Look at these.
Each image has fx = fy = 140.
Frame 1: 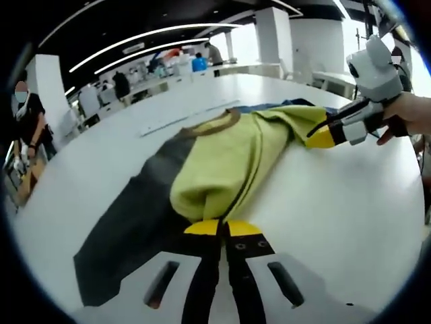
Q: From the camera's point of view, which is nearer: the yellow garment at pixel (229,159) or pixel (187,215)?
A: pixel (187,215)
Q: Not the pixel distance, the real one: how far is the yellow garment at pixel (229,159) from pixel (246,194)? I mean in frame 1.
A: 46 mm
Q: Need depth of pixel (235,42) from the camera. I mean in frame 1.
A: 4158 mm
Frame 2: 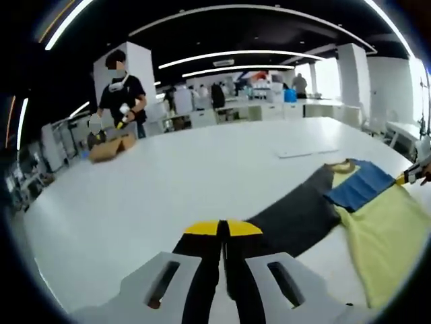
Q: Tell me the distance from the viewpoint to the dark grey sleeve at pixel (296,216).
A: 241 mm
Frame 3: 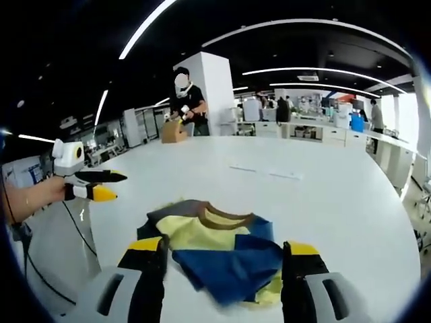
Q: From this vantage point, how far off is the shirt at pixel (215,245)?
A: 233 mm
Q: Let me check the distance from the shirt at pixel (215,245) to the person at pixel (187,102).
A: 1587 mm
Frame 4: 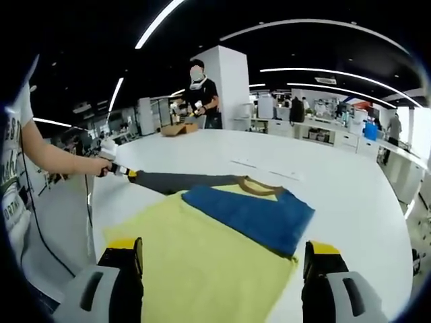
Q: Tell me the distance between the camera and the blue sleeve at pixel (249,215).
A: 290 mm
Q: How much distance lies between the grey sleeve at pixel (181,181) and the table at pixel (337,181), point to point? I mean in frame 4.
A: 534 mm
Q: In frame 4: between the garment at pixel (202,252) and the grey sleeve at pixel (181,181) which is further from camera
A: the grey sleeve
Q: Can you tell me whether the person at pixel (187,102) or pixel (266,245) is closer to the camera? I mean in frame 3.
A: pixel (266,245)
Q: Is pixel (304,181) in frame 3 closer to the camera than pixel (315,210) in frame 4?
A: no
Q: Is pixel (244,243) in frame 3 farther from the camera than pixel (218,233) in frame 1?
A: yes
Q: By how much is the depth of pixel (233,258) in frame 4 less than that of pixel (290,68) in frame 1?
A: 3109 mm
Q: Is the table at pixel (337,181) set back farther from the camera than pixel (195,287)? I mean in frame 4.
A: yes
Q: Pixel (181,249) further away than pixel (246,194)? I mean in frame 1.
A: no
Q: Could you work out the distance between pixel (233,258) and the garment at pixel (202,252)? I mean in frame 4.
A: 55 mm
